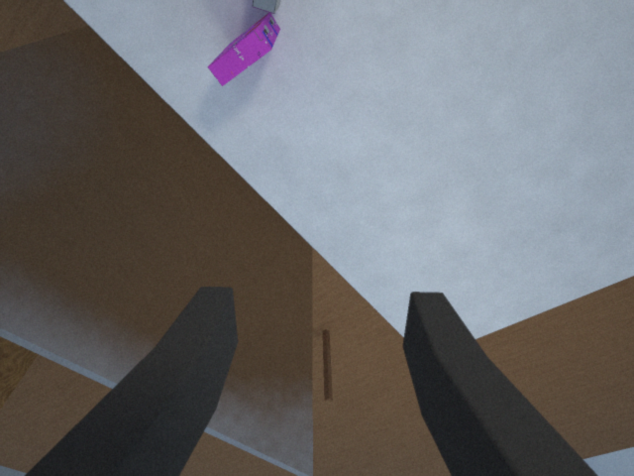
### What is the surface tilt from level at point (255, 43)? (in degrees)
0°

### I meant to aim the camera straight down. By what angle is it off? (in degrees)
38°

